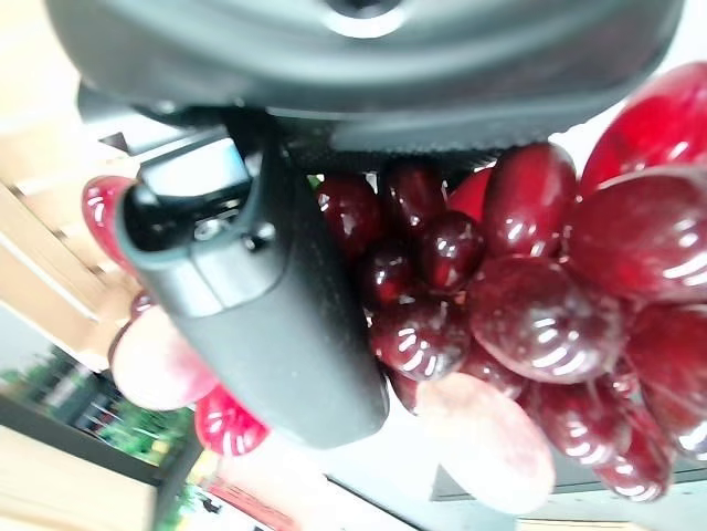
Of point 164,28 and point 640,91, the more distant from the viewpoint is point 640,91.
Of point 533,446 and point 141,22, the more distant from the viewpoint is point 533,446.
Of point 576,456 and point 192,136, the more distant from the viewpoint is point 576,456.
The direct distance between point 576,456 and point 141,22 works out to 5 inches.
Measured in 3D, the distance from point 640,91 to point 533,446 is 3 inches.
